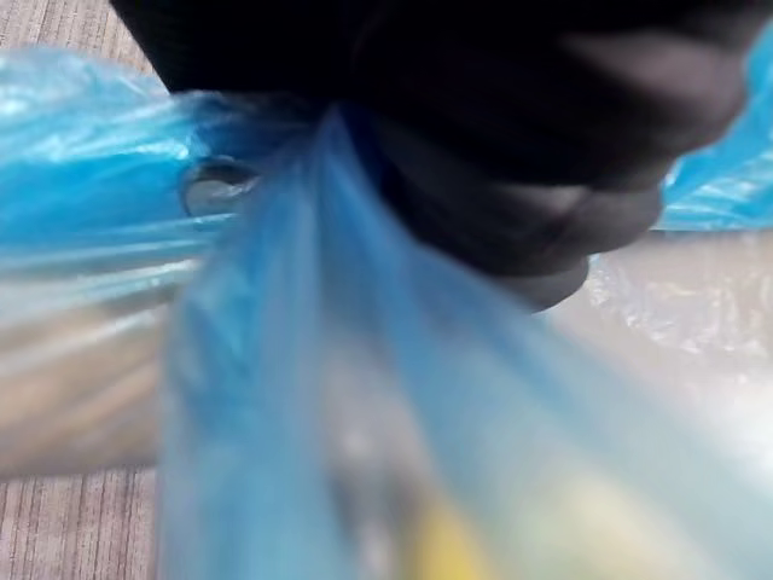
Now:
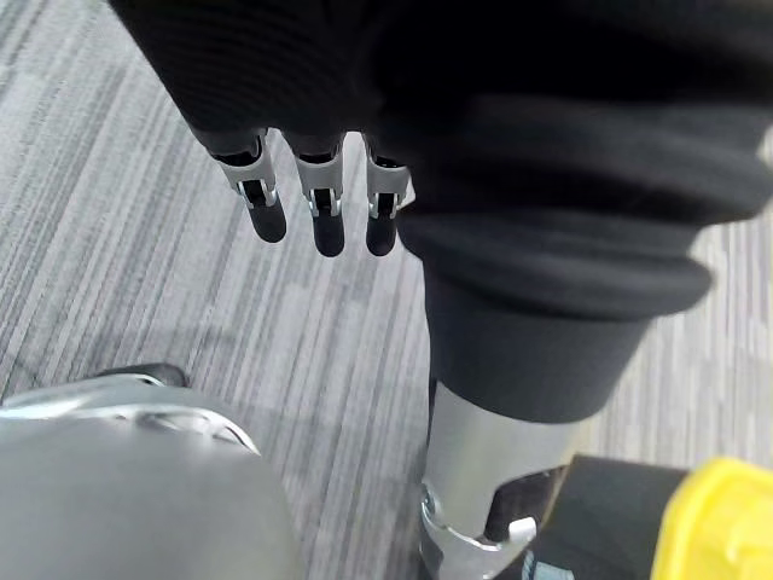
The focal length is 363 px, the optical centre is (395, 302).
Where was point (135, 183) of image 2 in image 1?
out of view
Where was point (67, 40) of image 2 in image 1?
out of view
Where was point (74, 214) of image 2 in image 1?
out of view
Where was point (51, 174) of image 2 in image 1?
out of view
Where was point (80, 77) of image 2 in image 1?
out of view
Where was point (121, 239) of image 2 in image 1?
out of view
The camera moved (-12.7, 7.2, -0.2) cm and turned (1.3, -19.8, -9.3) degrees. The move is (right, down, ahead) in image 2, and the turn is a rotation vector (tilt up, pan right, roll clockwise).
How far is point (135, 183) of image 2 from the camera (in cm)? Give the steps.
Match in image 1: out of view, so can't triangulate
Estimated depth ~ 51.2 cm
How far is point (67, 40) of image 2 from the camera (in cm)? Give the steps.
Match in image 1: out of view, so can't triangulate
Estimated depth ~ 50.2 cm
